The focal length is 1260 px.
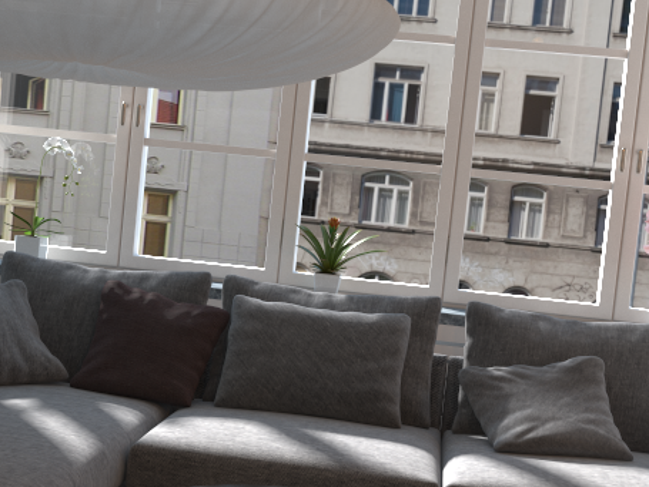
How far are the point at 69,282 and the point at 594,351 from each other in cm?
195

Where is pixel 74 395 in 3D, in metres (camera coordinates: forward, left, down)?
(4.32, 0.87, 0.53)

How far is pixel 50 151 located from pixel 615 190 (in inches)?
91.2

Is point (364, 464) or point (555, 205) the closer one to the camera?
point (364, 464)

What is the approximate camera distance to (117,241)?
535cm

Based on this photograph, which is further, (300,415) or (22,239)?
(22,239)

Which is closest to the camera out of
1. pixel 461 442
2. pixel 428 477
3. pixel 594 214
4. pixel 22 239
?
pixel 428 477

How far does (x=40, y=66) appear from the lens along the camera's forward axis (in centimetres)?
306

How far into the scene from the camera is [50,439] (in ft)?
11.8

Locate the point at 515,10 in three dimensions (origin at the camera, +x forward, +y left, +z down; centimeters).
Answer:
(5902, -878, -1073)

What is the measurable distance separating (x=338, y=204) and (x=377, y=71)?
21.7ft

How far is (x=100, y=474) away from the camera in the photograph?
357 cm

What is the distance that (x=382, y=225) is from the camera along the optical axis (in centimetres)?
6065

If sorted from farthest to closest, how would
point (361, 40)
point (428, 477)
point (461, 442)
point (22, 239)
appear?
1. point (22, 239)
2. point (461, 442)
3. point (428, 477)
4. point (361, 40)

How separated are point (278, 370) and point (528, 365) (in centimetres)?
89

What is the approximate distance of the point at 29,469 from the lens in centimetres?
323

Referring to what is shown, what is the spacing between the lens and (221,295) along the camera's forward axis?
16.4 ft

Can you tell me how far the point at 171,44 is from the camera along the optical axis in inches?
99.2

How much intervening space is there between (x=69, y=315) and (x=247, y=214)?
187 ft

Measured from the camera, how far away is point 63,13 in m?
2.38

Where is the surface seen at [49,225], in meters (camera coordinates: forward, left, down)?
(63.60, 14.00, -0.91)

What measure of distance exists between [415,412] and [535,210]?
5467 centimetres

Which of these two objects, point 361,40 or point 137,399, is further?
point 137,399
